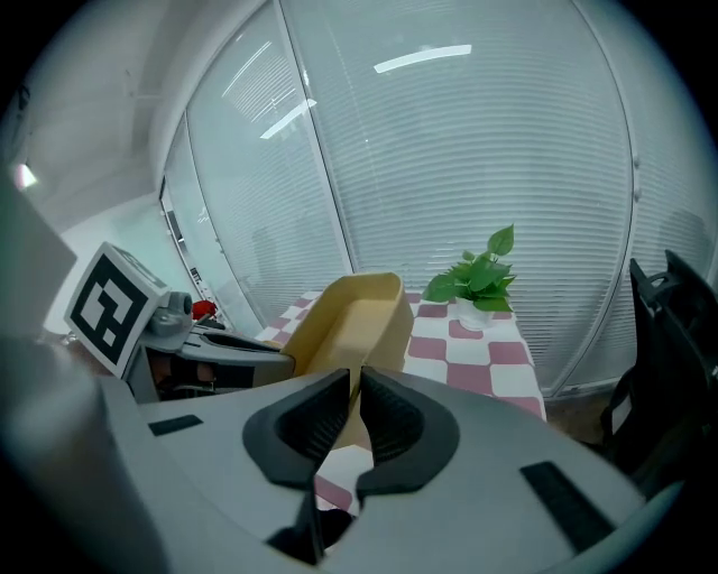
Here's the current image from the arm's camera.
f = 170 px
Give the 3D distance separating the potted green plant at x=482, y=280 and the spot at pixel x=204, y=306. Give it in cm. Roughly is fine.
236 cm
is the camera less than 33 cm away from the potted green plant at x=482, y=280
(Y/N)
Y
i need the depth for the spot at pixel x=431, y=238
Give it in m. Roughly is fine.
0.51 m
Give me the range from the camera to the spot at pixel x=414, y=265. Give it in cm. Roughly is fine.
58 cm
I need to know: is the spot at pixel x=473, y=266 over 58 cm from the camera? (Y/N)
N
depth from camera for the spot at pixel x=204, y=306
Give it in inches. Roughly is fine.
60 in
